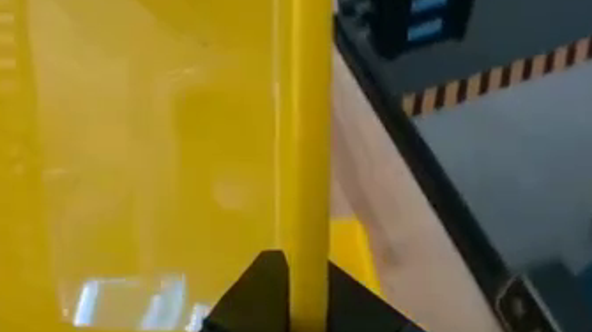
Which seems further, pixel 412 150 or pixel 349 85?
pixel 349 85

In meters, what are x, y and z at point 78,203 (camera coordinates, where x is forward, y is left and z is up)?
(0.190, 0.075, -0.013)

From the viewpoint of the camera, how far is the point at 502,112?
1670mm

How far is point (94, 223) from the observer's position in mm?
191

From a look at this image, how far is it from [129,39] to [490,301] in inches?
11.04

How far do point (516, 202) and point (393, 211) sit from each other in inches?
46.25

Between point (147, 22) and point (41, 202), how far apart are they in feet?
0.237

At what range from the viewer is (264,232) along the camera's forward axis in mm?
184

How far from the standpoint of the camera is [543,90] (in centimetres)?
170.3

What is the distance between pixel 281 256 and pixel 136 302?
108mm

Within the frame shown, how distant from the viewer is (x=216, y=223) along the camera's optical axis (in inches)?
7.33

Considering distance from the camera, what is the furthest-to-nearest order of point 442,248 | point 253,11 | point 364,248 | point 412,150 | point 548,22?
point 548,22
point 412,150
point 442,248
point 364,248
point 253,11

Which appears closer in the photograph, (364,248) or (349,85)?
(364,248)

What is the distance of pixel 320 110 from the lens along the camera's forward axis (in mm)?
77

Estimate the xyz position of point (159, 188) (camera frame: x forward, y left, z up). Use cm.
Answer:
(18.7, 4.5, -0.7)

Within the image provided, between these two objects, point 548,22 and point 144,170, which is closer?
point 144,170

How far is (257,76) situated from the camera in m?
0.179

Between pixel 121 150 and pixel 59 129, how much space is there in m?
0.023

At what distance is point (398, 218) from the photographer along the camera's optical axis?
1.344 ft

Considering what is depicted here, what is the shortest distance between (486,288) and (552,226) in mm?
1175

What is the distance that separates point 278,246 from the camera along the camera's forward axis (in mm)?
184

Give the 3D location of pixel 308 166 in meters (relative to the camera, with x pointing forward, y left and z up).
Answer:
(0.077, -0.001, 0.000)

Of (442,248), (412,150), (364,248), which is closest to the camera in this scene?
(364,248)
